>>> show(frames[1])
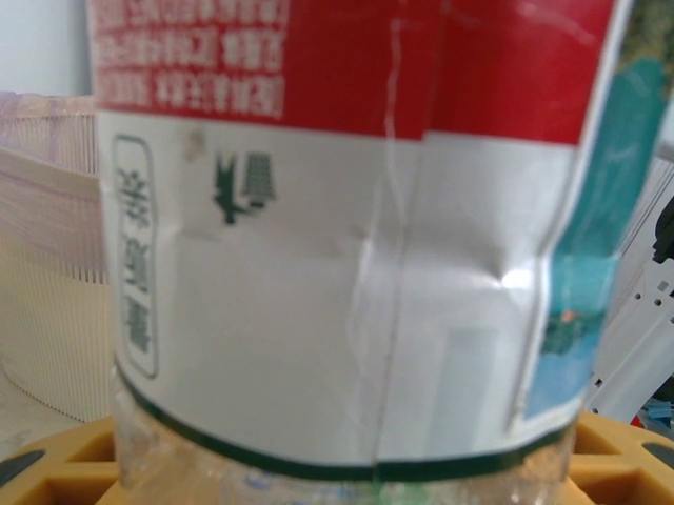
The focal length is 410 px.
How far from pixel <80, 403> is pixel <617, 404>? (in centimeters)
53.9 cm
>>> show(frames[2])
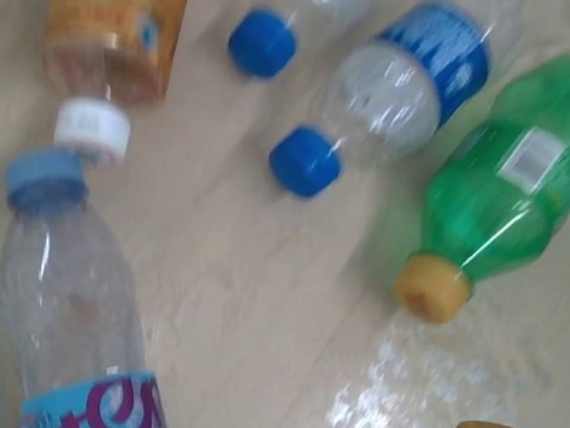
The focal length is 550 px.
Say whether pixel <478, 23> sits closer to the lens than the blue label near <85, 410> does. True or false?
false
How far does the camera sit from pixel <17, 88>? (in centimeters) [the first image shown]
61.0 cm
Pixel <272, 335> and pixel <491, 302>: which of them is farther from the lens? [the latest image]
pixel <491, 302>
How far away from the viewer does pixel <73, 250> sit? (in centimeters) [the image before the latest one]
33.6 cm
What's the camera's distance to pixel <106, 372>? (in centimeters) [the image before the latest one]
41.3 cm
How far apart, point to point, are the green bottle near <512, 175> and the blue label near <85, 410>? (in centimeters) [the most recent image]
20.1 cm
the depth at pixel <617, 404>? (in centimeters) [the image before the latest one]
38.1 cm
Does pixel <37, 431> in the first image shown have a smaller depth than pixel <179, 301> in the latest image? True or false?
false
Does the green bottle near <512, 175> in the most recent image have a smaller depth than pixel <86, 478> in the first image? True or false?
false
